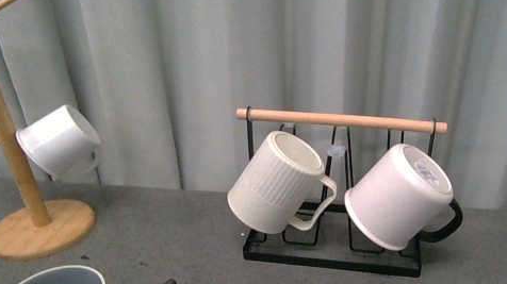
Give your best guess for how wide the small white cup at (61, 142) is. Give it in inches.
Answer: 3.1
